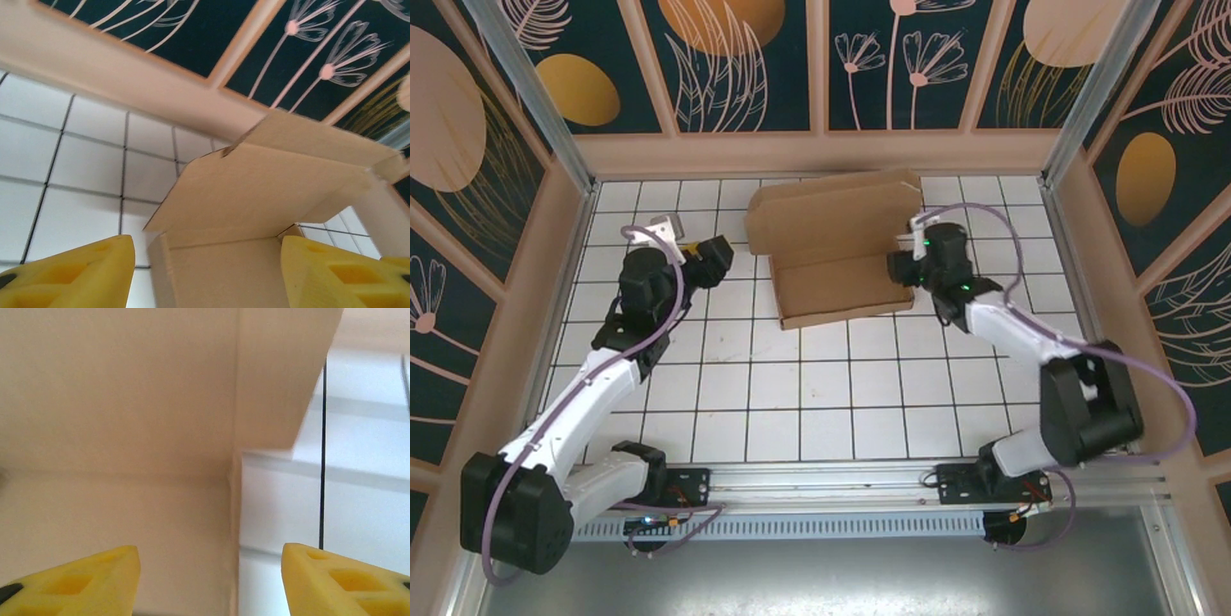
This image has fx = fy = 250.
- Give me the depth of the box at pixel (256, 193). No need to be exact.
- 319 millimetres
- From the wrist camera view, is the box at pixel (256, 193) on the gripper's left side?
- no
